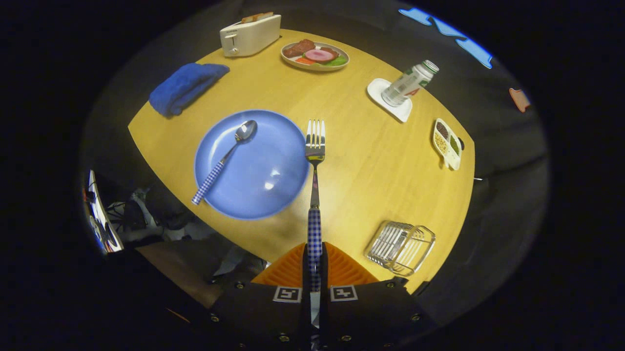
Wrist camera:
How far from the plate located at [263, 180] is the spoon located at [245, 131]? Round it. 4 in
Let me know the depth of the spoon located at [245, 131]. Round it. 10 in
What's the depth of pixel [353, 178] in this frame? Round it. 12 in
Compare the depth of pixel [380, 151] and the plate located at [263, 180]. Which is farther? pixel [380, 151]
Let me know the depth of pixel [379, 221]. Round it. 11 in
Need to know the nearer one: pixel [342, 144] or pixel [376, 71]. pixel [342, 144]
